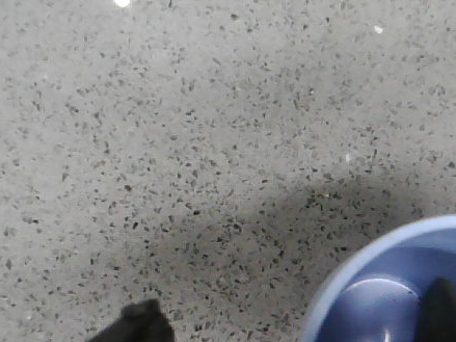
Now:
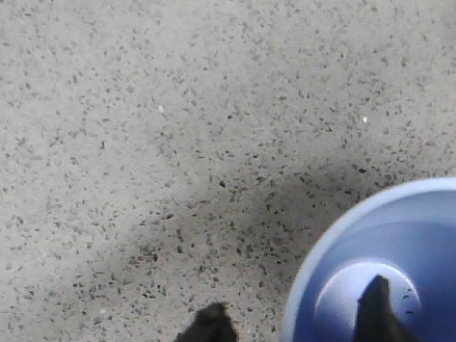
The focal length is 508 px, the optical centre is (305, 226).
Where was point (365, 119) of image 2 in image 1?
out of view
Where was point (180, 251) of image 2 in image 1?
out of view
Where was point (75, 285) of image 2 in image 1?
out of view
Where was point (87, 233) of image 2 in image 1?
out of view
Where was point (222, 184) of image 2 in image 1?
out of view
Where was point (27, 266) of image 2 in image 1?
[437, 133]
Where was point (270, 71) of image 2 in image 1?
out of view
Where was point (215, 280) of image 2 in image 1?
out of view
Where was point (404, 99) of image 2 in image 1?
out of view
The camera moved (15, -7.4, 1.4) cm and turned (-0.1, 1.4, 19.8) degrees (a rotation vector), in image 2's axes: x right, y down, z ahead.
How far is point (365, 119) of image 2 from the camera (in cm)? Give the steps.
Match in image 1: out of view, so can't triangulate
Estimated depth ≈ 22.5 cm
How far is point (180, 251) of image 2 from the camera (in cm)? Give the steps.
Match in image 1: out of view, so can't triangulate
Estimated depth ≈ 21.7 cm
